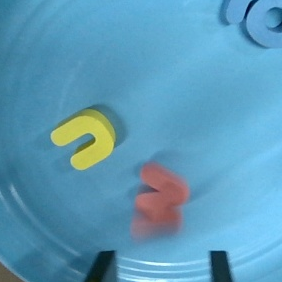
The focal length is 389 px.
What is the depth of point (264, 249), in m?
0.21
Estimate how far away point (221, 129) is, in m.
0.18
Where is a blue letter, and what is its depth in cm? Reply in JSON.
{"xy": [269, 12], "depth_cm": 15.9}
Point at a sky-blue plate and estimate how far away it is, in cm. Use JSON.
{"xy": [17, 36], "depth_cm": 14.7}
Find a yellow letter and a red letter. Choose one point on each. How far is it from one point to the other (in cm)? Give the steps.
Yellow letter: pixel (102, 133), depth ≈ 17.3 cm
Red letter: pixel (159, 199), depth ≈ 19.4 cm
Offset across the image ≈ 4.1 cm
Depth offset = 19.4 − 17.3 = 2.1 cm
Straight-line distance = √(offset across the image² + depth offset²) = √(4.1² + 2.1²) = 4.6 cm
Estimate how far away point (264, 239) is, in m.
0.21
